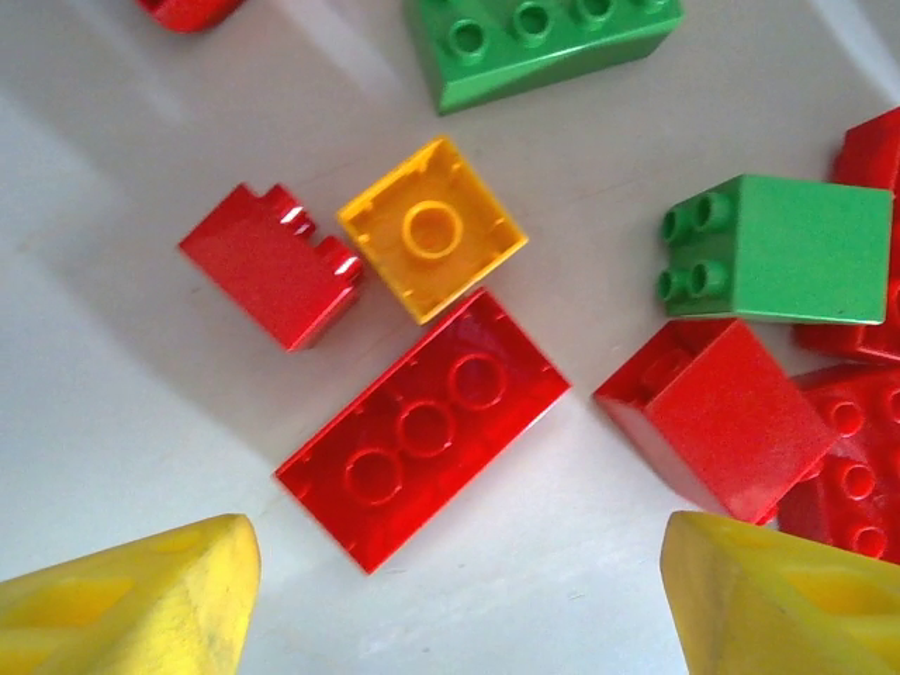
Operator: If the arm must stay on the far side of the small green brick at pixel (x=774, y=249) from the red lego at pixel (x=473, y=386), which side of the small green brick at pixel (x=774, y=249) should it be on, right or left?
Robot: right
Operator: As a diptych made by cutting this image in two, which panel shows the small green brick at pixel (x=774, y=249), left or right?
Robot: right
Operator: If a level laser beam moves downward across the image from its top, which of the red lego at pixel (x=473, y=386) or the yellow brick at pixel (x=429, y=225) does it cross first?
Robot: the yellow brick
